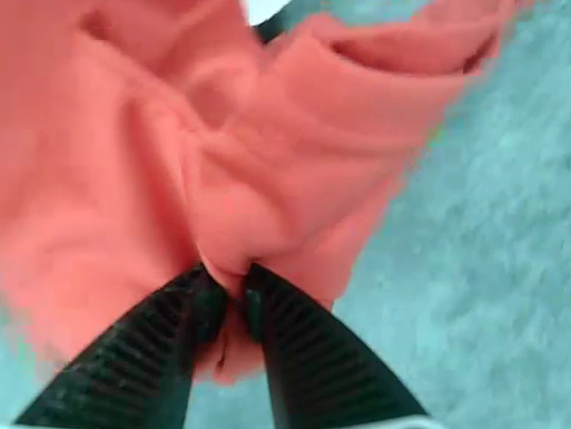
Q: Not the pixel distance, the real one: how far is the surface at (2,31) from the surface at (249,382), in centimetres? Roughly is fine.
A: Somewhere around 17 centimetres.
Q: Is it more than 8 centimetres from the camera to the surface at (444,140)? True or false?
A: true
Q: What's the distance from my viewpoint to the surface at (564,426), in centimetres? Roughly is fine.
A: Estimated at 25 centimetres.
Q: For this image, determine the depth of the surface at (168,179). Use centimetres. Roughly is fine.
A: Estimated at 16 centimetres.
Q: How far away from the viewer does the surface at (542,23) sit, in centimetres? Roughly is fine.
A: It's about 17 centimetres away.
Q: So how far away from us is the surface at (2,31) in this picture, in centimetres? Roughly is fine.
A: It's 15 centimetres away.
